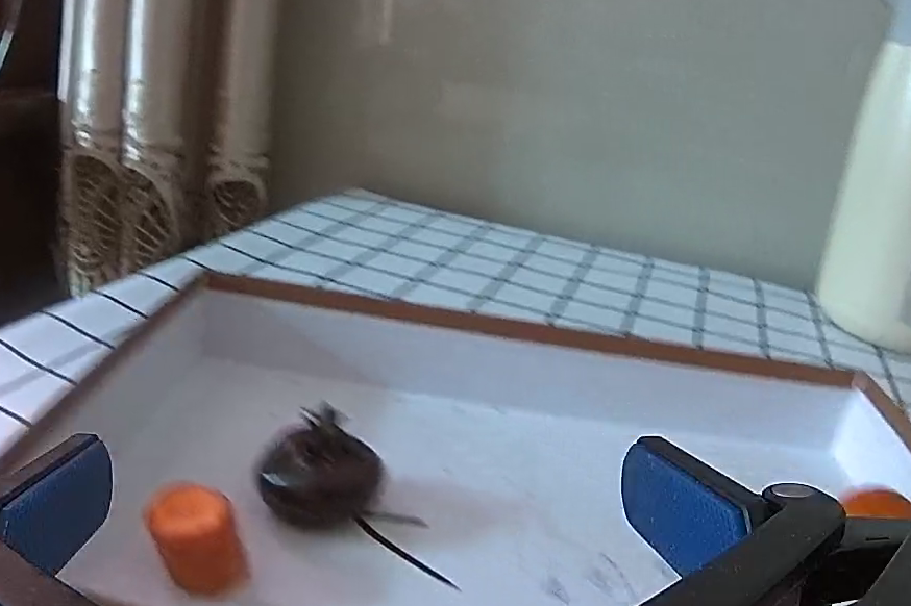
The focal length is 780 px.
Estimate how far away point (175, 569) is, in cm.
21.6
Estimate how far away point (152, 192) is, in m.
0.67
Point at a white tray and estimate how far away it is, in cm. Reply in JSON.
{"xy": [882, 422], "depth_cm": 28.5}
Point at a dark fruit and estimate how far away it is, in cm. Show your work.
Location: (321, 465)
Endpoints: (280, 435), (358, 520)
Apparent size = √((358 - 280)² + (520 - 435)²) = 115 px
True size ≈ 4.0 cm
Depth = focal length · true size / apparent size = 780 · 4.0 / 115 = 27.1 cm
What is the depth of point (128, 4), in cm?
63.3
